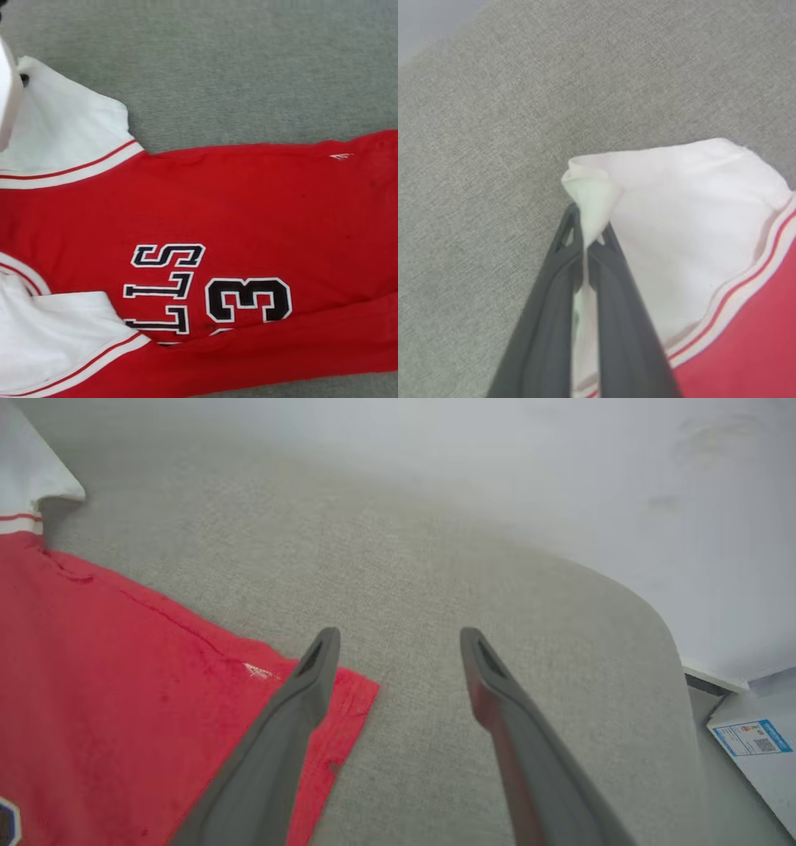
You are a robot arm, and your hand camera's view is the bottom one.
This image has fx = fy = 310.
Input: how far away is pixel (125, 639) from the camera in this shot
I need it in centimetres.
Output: 19.6 centimetres
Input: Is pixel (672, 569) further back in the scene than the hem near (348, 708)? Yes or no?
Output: yes
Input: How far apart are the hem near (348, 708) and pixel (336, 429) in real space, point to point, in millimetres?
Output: 451 millimetres
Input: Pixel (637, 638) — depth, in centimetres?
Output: 30.3 centimetres
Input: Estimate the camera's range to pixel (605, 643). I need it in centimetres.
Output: 28.6 centimetres
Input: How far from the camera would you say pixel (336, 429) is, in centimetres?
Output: 47.0 centimetres
